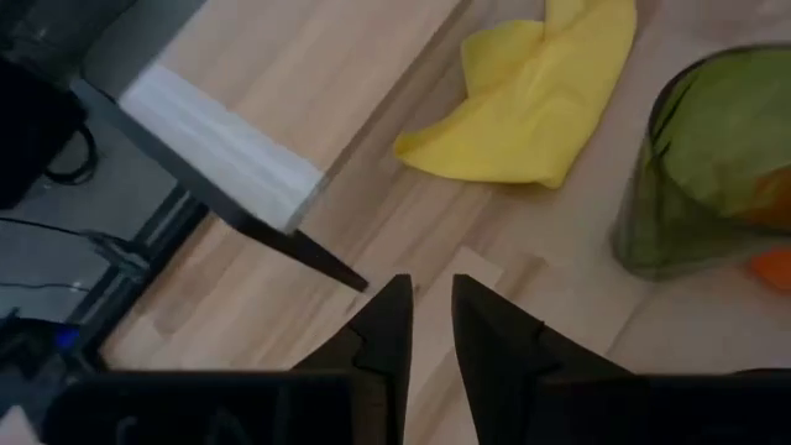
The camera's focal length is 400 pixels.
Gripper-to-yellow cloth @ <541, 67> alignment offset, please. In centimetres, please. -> right: 10.9, then up: 6.7
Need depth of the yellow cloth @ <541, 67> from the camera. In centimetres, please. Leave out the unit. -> 33.4
